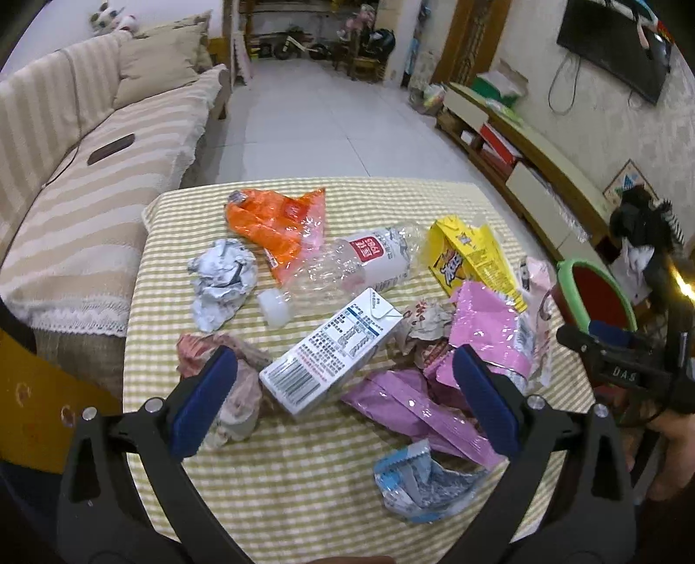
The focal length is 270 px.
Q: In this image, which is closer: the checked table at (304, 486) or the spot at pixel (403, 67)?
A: the checked table at (304, 486)
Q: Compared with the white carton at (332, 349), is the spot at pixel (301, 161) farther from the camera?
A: yes
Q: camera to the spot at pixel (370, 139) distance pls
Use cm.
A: about 145 cm
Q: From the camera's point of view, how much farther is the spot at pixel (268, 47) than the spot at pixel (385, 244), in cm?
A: about 263 cm
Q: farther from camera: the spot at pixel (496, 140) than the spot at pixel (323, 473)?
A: yes
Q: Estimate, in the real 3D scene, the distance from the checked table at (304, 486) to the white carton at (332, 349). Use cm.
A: about 12 cm
